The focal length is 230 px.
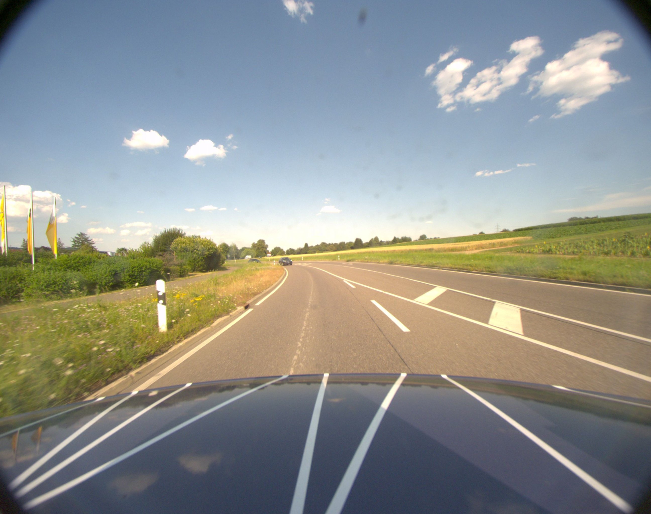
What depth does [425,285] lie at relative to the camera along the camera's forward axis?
10555mm

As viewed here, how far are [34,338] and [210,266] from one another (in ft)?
82.8

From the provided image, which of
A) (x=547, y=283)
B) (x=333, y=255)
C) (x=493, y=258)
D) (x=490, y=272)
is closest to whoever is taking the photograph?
(x=547, y=283)

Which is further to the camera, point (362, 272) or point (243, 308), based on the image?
point (362, 272)

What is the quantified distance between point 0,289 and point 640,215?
133m

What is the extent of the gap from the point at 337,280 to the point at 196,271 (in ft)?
59.3

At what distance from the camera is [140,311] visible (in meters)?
5.70

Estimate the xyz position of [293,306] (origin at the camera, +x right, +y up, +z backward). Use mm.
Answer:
(-1092, -1574, -7605)

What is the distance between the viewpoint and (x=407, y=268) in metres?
19.7

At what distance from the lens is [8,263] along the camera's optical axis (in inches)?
684

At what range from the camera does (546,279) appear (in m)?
9.26

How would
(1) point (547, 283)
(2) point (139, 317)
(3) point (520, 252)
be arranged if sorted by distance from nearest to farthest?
(2) point (139, 317), (1) point (547, 283), (3) point (520, 252)

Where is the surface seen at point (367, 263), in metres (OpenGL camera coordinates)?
(5.59, -0.49, -31.78)

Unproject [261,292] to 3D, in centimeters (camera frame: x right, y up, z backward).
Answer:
(-283, -144, -991)

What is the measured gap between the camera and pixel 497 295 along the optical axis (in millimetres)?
7789

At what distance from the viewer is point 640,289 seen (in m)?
6.61

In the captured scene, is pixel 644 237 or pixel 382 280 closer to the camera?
pixel 382 280

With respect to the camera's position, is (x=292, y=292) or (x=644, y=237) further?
(x=644, y=237)

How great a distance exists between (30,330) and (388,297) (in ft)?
28.2

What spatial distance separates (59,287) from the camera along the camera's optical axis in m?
9.68

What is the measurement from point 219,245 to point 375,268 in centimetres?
1898

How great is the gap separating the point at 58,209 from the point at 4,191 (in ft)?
15.3

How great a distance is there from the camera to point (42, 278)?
30.5 feet
